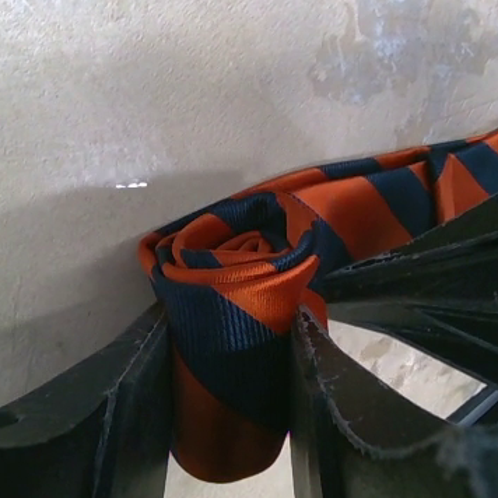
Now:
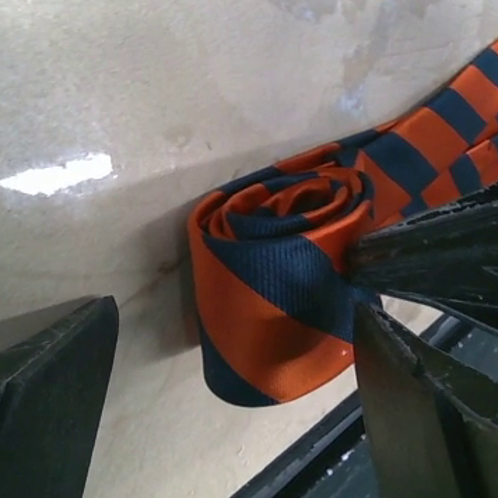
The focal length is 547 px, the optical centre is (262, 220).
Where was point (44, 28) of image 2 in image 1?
[110, 162]
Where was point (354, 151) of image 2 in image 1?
moved
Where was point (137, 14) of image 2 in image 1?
[191, 133]
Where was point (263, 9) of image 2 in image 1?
[310, 102]
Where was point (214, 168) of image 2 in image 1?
hidden
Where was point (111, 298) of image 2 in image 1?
moved
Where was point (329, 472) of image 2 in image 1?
out of view
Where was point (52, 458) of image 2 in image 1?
on the gripper
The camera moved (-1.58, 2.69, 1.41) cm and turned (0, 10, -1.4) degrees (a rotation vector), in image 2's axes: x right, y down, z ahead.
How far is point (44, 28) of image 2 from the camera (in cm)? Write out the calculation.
Same point in image 1: (110, 162)
Lens distortion: small
With the camera's turn undone = (110, 162) rotated by (0, -10, 1.4) degrees = (2, 153)
Shift in y = 153 − 28 = 125 px
Pixels from centre = 153 − 220 = -67 px
Depth = (focal length × move down − pixels from centre × move ahead) ÷ shift = (547 × 2.69 − (-67) × 1.41) ÷ 125 = (1471.43 − (-94.47)) ÷ 125 = 1565.9 ÷ 125 = 12.5 cm
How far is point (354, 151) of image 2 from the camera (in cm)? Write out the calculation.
Same point in image 1: it moved, so can't triangulate
Depth ≈ 21.1 cm
